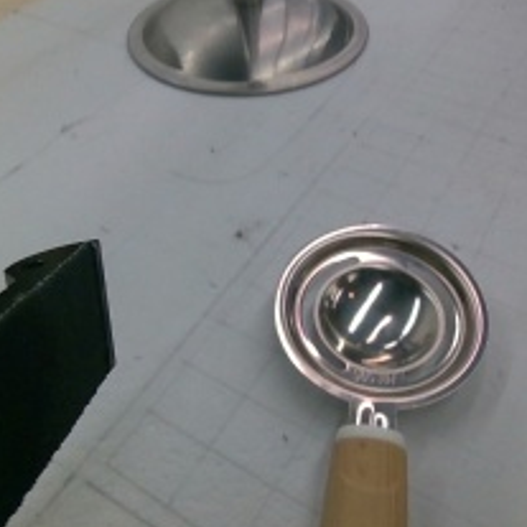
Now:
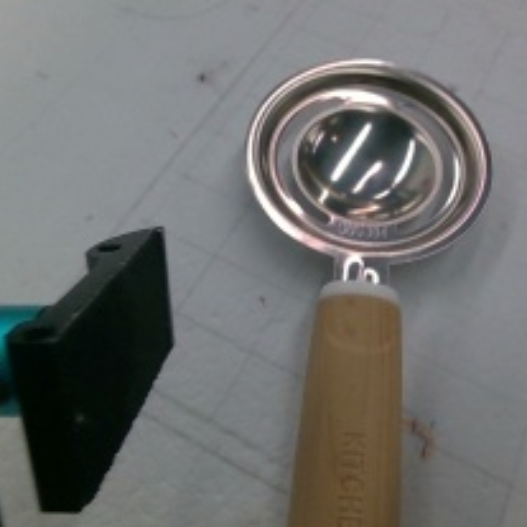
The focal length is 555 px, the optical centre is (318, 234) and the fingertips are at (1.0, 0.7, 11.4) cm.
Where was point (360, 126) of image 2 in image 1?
[373, 283]
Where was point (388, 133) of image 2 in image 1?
[397, 290]
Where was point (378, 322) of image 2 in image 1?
[386, 464]
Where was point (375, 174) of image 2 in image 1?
[385, 326]
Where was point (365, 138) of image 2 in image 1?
[377, 294]
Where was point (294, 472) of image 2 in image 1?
out of view
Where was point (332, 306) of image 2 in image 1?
[346, 448]
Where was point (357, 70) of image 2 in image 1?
[372, 233]
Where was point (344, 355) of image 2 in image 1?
[356, 494]
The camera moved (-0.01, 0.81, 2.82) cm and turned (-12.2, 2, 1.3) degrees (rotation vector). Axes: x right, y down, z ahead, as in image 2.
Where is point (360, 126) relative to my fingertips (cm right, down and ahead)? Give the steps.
Match in image 1: (373, 283)
Lens distortion: small
With the camera's turn undone = (373, 283) rotated by (12.2, -2, -1.3) degrees = (353, 163)
Parallax in y = 163 - 126 = 37 px
Pixels from centre = 163 - 234 = -71 px
Depth = (focal length * move down - pixels from centre * move ahead) / parallax = (555 * 0.81 - (-71) * 2.82) / 37 = (449.55 - (-200.22)) / 37 = 649.77 / 37 = 17.6 cm
Right of the camera = (x - centre x) * depth / focal length = (360 - 318) * 17.6 / 555 = 1.3 cm
Down from the camera = (y - centre y) * depth / focal length = (126 - 234) * 17.6 / 555 = -3.4 cm
Offset = (right, down, depth) - fingertips = (1.3, -3.4, 17.6) - (1.0, 0.7, 11.4) = (0.3, -4.1, 6.2) cm
Is that point where the fingertips would close? no
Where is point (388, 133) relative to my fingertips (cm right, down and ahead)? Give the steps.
Match in image 1: (397, 290)
Lens distortion: small
With the camera's turn undone = (397, 290) rotated by (12.2, -2, -1.3) degrees = (377, 170)
Parallax in y = 170 - 133 = 37 px
Pixels from centre = 170 - 234 = -64 px
Depth = (focal length * move down - pixels from centre * move ahead) / parallax = (555 * 0.81 - (-64) * 2.82) / 37 = (449.55 - (-180.48)) / 37 = 630.03 / 37 = 17.0 cm
Right of the camera = (x - centre x) * depth / focal length = (388 - 318) * 17.0 / 555 = 2.1 cm
Down from the camera = (y - centre y) * depth / focal length = (133 - 234) * 17.0 / 555 = -3.1 cm
Offset = (right, down, depth) - fingertips = (2.1, -3.1, 17.0) - (1.0, 0.7, 11.4) = (1.1, -3.8, 5.6) cm
Is that point where the fingertips would close? no
